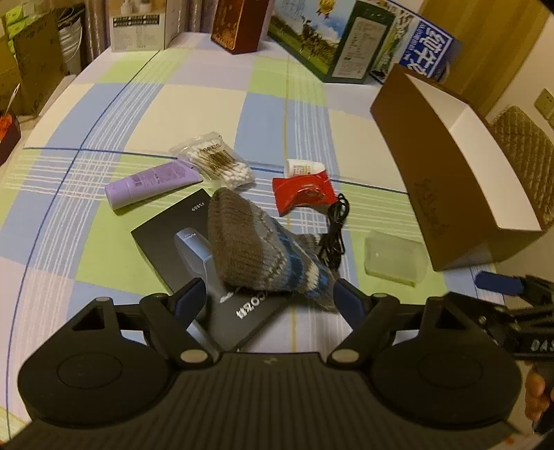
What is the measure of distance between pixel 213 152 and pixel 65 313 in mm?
241

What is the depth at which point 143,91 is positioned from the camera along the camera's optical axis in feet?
1.171

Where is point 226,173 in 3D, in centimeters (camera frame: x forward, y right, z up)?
(27.6, -4.8, 5.1)

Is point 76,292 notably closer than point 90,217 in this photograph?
Yes

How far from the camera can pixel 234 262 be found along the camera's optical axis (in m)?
0.158

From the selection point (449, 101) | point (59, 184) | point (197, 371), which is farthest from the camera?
point (449, 101)

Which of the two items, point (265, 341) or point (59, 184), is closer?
point (265, 341)

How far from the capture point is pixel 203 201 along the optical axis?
0.225 metres

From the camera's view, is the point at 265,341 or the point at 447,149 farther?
the point at 447,149

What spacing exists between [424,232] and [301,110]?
0.900ft

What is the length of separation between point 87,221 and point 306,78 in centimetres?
47.0

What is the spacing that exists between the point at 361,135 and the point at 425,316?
391 mm

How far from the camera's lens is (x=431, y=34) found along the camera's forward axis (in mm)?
373

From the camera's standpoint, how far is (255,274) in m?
0.161

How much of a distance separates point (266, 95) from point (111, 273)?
36.3cm

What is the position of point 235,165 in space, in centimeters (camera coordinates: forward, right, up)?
(28.6, -4.0, 6.3)

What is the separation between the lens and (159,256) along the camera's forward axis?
7.47 inches

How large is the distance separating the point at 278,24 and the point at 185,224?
0.596 metres

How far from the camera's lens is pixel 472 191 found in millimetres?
233

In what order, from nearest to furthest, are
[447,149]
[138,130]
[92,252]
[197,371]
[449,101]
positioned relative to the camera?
[197,371] → [92,252] → [447,149] → [138,130] → [449,101]

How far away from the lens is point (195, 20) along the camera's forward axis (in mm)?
1041

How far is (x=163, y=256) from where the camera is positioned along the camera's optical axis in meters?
0.191

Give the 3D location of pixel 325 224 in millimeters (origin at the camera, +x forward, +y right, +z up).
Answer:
(297, 63, -4)
